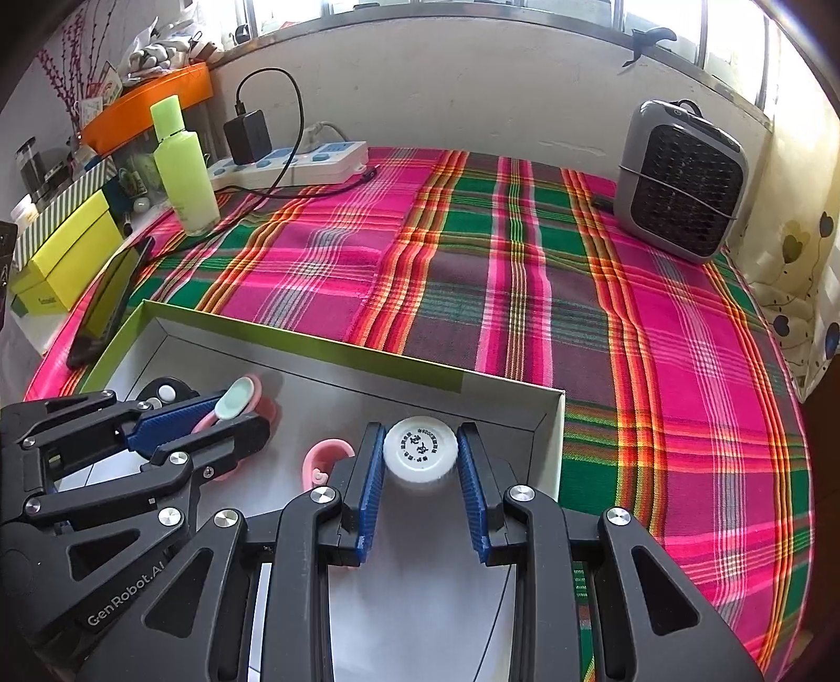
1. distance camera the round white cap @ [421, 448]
Around 11.0 cm.
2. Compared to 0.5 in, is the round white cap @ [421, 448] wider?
Yep.
